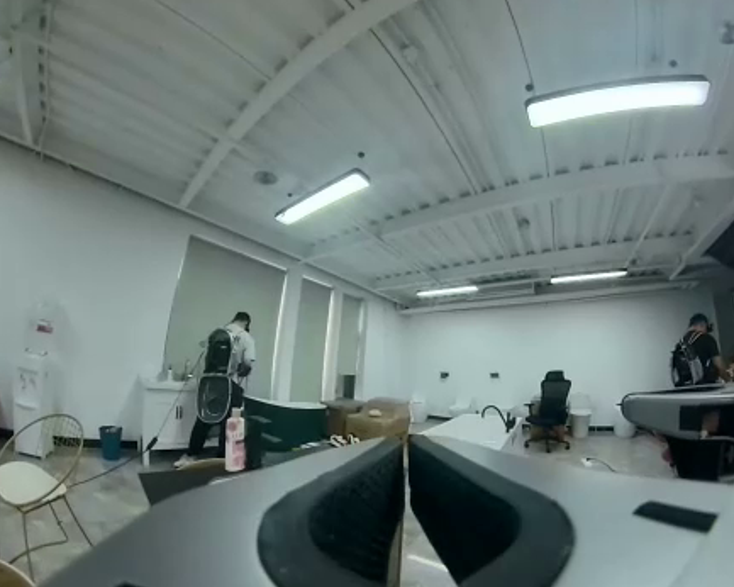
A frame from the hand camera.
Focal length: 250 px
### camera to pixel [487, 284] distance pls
approximately 4347 mm

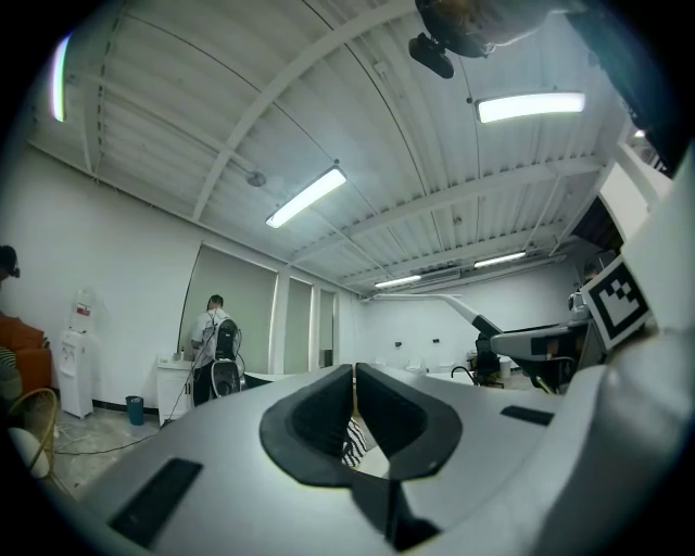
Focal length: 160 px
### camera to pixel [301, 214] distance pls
approximately 2249 mm

